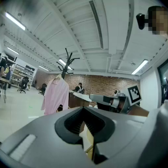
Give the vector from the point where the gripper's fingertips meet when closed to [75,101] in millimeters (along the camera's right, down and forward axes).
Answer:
(-158, 273, 757)

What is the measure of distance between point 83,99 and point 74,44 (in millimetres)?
1926

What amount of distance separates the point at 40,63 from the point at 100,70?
5.43 meters

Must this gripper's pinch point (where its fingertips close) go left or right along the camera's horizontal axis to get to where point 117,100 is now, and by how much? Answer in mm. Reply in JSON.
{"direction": "right", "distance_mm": 108}

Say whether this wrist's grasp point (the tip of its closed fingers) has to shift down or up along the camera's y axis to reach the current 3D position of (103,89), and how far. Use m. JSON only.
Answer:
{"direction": "down", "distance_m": 0.263}

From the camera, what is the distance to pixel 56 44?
5.759 ft

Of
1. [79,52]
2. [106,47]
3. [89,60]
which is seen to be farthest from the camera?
[89,60]

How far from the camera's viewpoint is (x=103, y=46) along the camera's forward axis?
1275 mm

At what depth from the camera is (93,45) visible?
5.501ft

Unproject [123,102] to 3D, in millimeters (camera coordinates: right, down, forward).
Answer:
(125, 59, 131)

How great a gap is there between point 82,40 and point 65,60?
78.00 inches

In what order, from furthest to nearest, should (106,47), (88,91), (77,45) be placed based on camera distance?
(88,91) → (77,45) → (106,47)

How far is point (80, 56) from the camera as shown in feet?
8.12

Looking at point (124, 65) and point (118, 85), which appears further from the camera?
point (118, 85)

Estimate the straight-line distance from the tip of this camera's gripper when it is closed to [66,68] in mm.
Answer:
735

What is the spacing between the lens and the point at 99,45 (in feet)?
5.32

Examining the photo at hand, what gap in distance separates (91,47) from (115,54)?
106.5 centimetres

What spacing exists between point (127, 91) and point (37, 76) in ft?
26.19

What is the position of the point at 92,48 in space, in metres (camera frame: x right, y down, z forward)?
(0.360, -1.494, 1.854)

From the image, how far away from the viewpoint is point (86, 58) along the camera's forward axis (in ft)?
8.33

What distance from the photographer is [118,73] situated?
2.80 meters

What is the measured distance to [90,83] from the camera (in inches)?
129.60

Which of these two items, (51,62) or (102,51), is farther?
(51,62)

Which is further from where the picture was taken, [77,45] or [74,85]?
[74,85]

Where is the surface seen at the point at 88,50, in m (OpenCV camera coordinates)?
(0.184, -1.511, 1.956)

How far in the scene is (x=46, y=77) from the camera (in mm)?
4994

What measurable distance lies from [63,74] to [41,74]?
21.946ft
